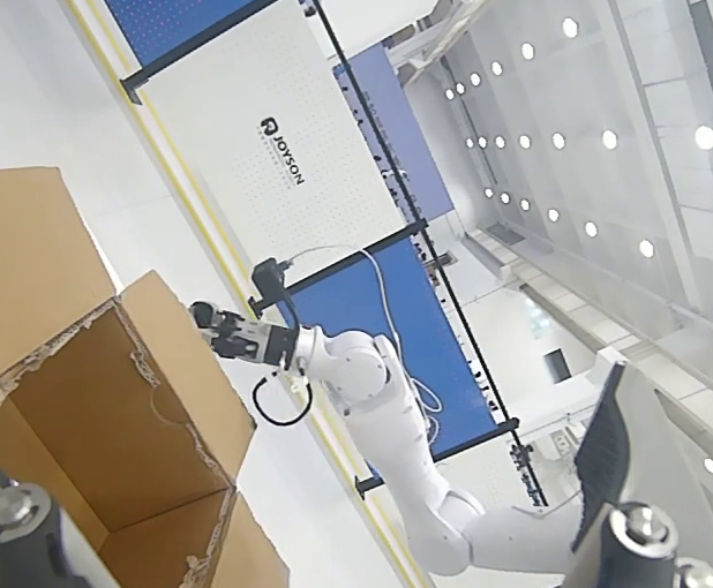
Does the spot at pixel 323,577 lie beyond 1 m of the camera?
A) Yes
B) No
A

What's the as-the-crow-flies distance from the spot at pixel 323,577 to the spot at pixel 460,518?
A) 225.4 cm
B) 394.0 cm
A

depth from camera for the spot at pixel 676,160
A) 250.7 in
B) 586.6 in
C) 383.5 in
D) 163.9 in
A

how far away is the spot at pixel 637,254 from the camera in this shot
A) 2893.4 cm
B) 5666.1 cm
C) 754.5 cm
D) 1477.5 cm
C

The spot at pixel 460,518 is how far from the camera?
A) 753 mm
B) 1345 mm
A

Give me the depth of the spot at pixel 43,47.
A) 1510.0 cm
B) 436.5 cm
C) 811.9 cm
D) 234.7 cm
D

